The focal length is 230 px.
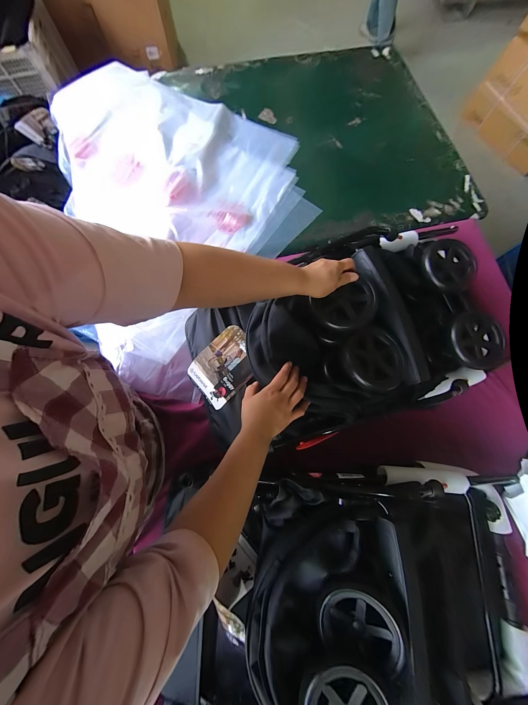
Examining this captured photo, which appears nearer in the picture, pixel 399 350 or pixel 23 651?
pixel 23 651

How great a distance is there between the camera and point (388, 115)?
769mm

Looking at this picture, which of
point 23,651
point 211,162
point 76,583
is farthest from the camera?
point 211,162

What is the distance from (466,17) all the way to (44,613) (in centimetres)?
292.5

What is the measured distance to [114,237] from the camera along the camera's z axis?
0.787 ft

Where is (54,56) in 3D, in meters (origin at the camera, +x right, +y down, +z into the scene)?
(-1.120, -1.579, 1.219)

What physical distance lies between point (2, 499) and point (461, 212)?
40.92 inches

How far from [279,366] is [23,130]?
1.423 metres

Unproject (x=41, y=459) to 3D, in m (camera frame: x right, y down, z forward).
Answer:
(-0.168, 0.080, 0.172)

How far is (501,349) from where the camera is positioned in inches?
18.93

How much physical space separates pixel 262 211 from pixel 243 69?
624 mm

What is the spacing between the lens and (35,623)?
145 mm

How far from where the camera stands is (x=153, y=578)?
9.16 inches

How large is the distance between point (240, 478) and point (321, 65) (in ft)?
4.385

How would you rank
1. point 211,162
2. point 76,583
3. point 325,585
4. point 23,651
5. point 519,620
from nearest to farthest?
point 23,651 < point 76,583 < point 325,585 < point 519,620 < point 211,162

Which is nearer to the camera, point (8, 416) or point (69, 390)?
point (8, 416)

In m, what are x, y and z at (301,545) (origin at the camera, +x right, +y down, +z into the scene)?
(0.066, 0.339, 0.400)

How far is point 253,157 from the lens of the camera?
2.586 feet

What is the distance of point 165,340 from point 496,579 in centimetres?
91.0

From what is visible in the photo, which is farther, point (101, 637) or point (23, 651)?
point (101, 637)

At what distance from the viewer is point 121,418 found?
25.8 centimetres

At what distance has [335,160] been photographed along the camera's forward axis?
0.763 meters

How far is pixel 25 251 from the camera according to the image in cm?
17.3
